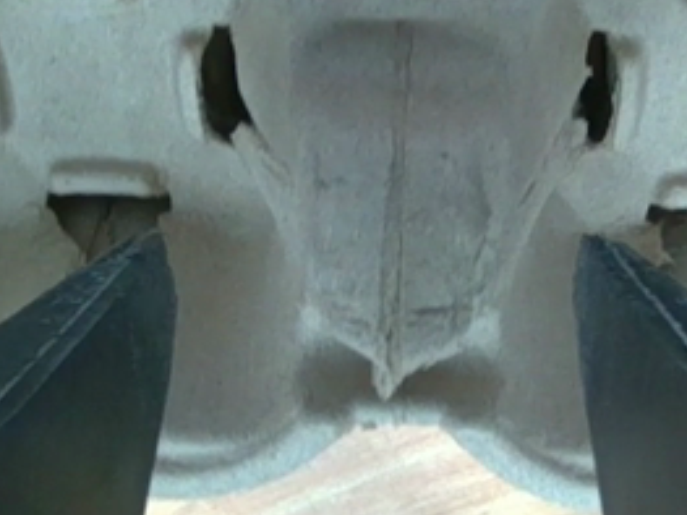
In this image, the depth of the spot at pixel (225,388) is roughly 18 centimeters.
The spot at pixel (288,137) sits 14 centimeters from the camera.
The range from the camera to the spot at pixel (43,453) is 10 centimeters.
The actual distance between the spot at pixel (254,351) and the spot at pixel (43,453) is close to 8 centimeters.
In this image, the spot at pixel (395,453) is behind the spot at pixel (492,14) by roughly 14 centimeters.
